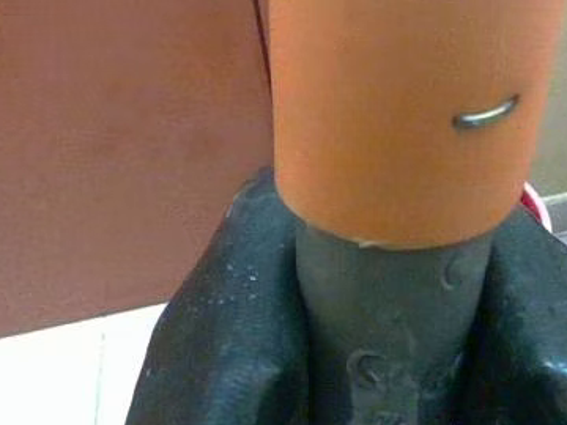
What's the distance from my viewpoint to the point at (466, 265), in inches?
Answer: 2.4 in.
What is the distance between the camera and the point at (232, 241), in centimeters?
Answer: 7.2 cm.
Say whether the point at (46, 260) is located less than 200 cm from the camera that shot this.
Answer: Yes.
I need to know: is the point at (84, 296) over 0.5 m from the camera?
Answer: Yes.
